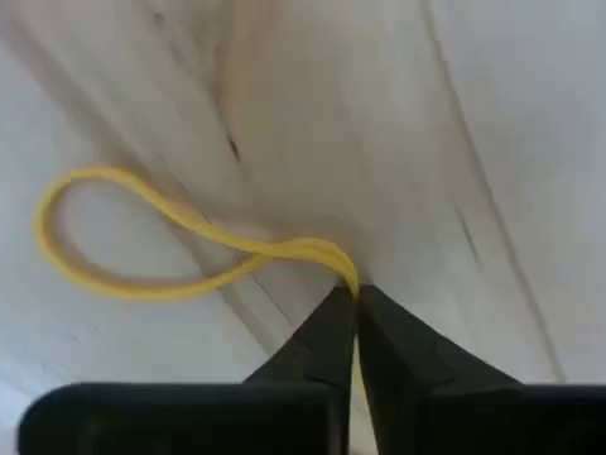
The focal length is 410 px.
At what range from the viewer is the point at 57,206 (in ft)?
0.288

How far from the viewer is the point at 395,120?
84 mm

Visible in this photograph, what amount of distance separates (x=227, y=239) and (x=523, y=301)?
0.076m

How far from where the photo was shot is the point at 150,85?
0.079m

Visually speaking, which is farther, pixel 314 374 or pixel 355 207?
pixel 355 207

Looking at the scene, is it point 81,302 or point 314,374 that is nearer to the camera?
point 314,374

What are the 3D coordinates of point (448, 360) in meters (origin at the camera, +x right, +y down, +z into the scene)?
(0.023, 0.021, 0.065)

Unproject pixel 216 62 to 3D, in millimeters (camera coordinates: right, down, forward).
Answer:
(-16, -31, 78)

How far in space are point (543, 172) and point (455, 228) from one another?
2.3 centimetres

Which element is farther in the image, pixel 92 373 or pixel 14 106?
pixel 92 373

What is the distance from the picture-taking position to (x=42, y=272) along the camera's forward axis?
3.65 inches

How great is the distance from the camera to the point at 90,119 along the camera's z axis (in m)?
0.081

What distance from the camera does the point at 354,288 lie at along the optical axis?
98mm

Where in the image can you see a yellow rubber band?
(150, 259)

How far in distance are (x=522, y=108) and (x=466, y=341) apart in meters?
0.060

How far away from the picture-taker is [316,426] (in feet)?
0.118

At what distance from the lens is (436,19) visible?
0.077 meters

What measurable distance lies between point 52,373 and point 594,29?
0.145 m
